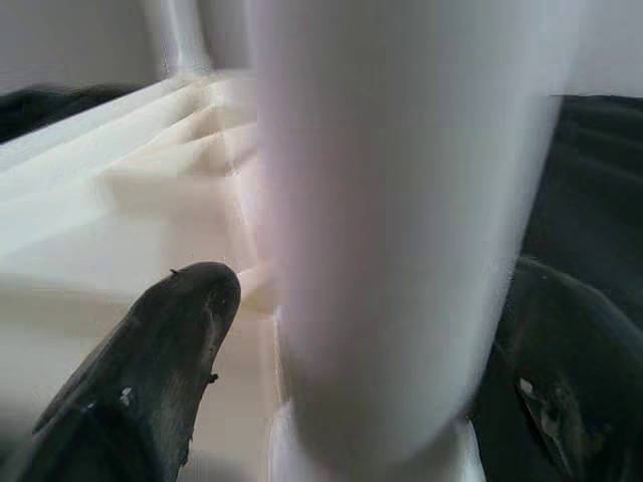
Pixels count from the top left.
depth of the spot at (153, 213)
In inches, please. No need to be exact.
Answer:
About 10 inches
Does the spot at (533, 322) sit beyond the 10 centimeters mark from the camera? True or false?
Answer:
False
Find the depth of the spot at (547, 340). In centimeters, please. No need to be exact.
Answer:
About 6 centimeters
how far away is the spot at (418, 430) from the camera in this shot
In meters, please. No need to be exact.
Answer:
About 0.06 meters
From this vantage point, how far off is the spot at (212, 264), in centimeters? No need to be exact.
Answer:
About 9 centimeters
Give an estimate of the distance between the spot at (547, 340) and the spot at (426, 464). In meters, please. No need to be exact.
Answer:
About 0.03 meters
